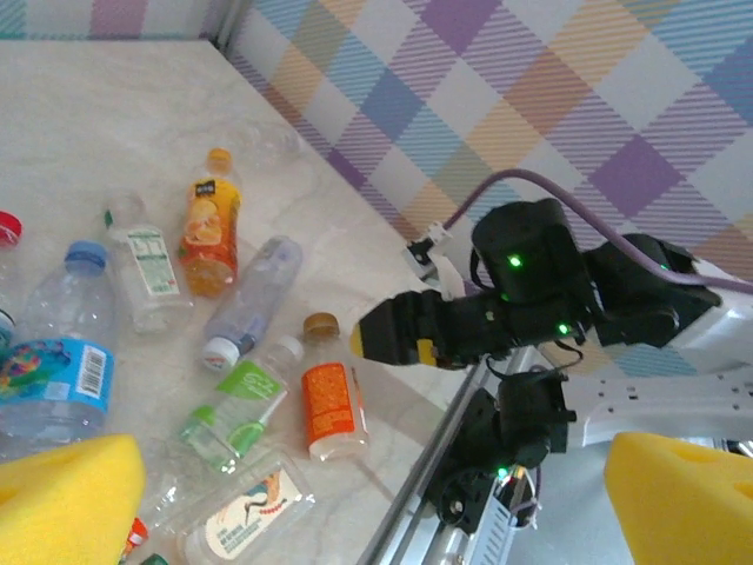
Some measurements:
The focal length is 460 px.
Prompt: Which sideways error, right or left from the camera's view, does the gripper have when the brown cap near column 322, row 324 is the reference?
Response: right

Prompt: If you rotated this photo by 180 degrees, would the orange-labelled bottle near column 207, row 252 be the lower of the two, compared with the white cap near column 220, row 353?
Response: yes

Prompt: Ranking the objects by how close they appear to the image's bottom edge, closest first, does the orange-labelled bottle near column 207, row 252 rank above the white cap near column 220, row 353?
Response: no

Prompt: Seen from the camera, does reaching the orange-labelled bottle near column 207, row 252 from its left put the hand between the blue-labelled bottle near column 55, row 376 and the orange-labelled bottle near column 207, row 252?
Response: yes

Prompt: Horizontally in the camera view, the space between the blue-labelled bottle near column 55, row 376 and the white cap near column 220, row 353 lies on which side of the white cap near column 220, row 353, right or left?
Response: left

